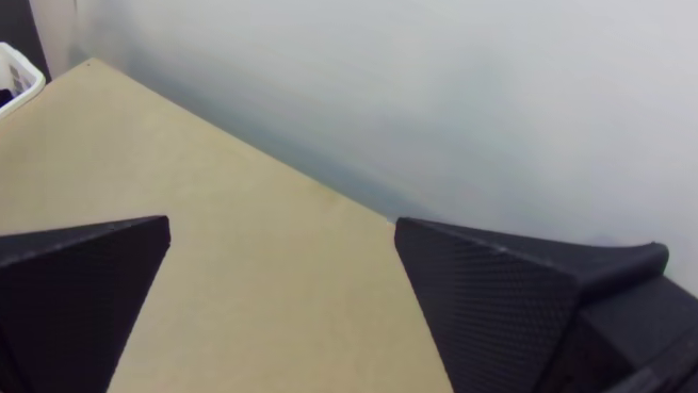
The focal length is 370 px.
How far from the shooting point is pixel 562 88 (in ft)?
1.30

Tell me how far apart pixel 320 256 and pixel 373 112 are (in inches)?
9.53

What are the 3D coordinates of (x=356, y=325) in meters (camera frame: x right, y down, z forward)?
(0.013, 0.149, 0.405)

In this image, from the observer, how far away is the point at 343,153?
0.65 m

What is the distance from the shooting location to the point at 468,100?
1.557ft

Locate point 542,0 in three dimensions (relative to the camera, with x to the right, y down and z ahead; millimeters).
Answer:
(238, -210, 339)

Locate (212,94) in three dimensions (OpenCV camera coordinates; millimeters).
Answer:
(-284, -211, 707)

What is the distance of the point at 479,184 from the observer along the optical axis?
21.80 inches

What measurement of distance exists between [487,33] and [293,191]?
333 millimetres

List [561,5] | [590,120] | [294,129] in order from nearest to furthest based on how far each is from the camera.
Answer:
[561,5] → [590,120] → [294,129]

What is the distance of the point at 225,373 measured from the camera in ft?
1.11

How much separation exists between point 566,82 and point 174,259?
53.0cm

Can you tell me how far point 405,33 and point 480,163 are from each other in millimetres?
221

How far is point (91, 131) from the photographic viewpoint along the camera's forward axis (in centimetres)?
48.7

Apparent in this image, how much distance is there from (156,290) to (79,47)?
1035mm

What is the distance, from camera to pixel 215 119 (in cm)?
75.8

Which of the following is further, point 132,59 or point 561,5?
point 132,59

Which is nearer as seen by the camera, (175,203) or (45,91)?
(175,203)

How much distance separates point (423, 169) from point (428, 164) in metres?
0.01

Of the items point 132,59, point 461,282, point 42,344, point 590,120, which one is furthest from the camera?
point 132,59

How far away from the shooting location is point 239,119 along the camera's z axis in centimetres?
71.8

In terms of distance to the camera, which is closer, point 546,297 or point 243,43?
point 546,297

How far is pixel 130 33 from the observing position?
0.71 metres
